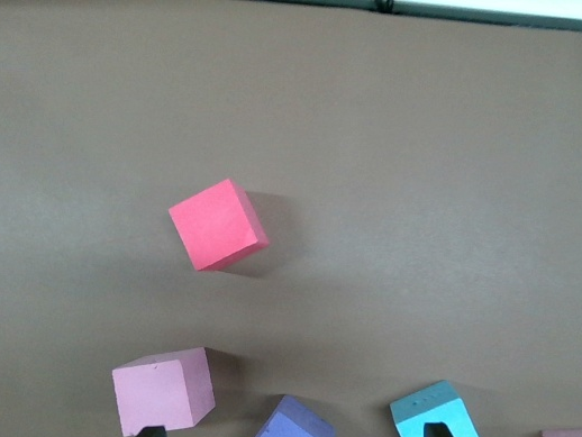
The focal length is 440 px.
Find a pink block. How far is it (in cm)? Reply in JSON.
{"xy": [163, 390], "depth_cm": 36.8}
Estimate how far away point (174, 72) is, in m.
0.430
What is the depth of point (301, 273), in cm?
42.3
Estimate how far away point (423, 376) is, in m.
0.415
